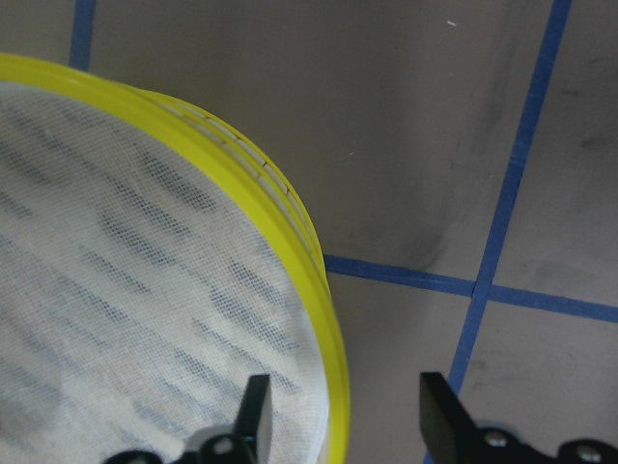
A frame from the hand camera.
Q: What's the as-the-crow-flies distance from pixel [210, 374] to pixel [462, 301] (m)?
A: 0.161
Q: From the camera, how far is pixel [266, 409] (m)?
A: 0.136
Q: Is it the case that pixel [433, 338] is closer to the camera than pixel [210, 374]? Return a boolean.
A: false
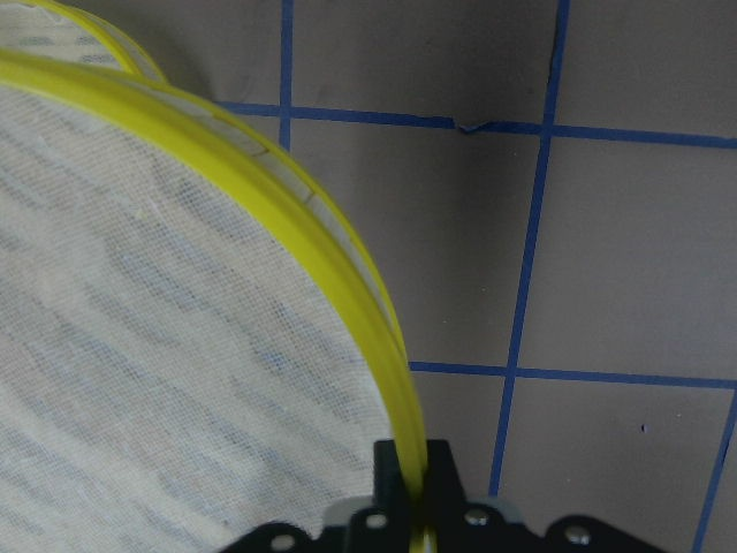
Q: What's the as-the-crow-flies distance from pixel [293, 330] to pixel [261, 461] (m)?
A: 0.051
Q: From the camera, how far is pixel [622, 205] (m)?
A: 0.503
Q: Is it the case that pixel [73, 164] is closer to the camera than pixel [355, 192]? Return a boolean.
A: true
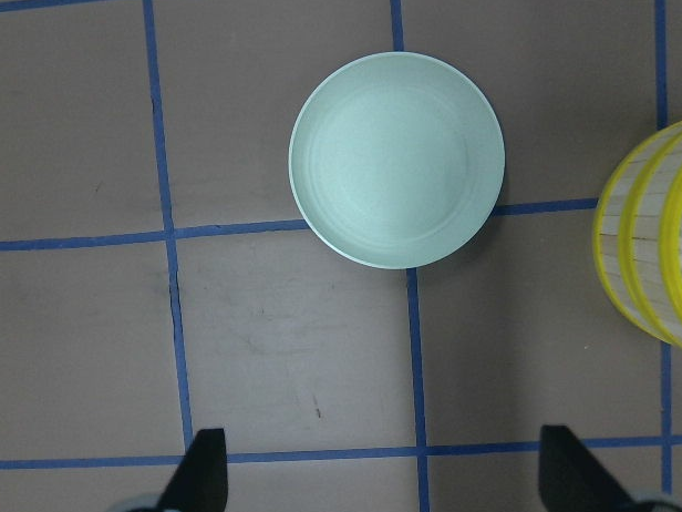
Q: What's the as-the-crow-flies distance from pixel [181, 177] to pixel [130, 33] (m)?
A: 0.149
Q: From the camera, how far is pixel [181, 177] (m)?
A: 0.513
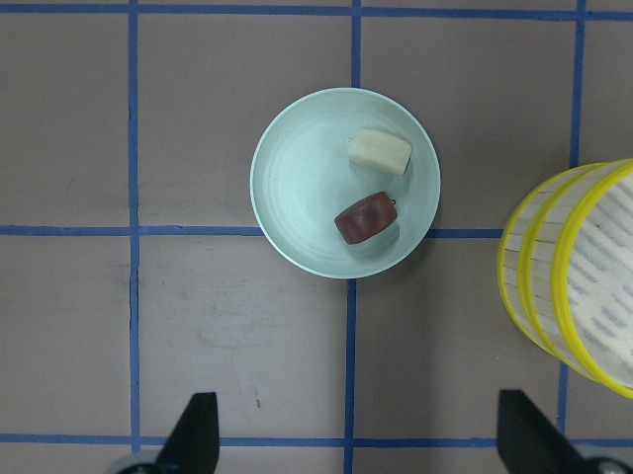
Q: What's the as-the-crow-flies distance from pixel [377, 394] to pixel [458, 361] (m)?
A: 0.098
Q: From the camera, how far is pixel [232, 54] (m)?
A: 0.495
